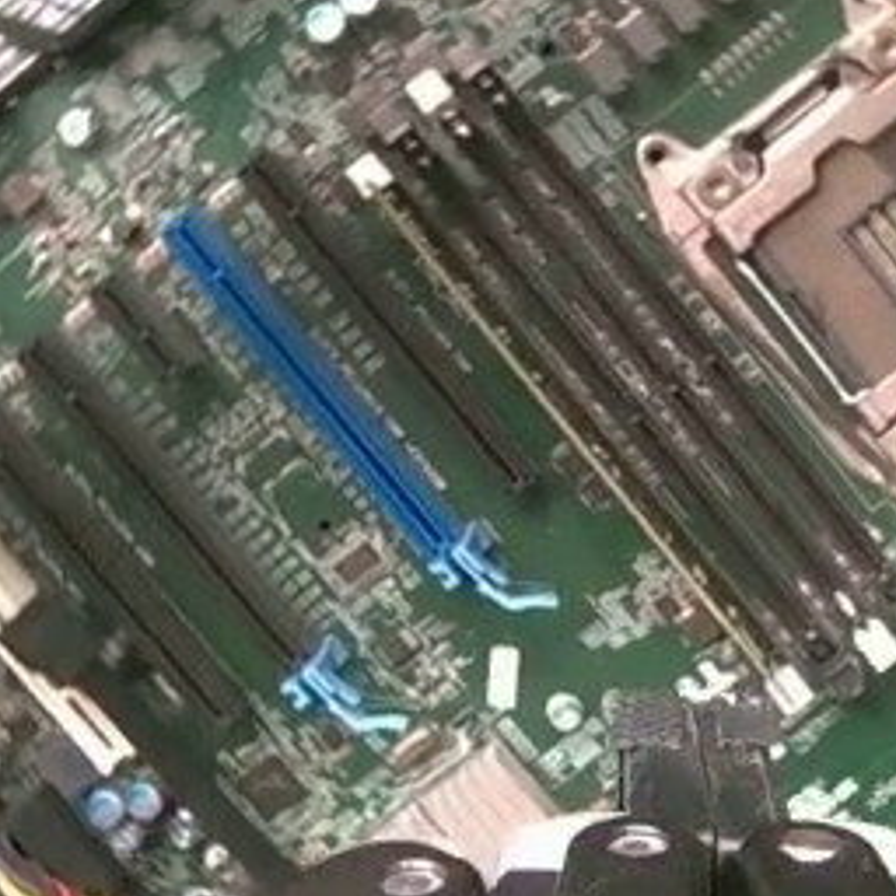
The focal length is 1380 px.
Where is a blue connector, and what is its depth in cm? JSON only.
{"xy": [456, 551], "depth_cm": 28.8}
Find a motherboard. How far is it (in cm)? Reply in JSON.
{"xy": [698, 211], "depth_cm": 29.7}
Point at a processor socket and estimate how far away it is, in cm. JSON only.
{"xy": [883, 222], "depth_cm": 29.9}
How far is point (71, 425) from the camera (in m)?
0.292
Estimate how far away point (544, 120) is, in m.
0.297
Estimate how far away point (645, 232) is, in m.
0.299
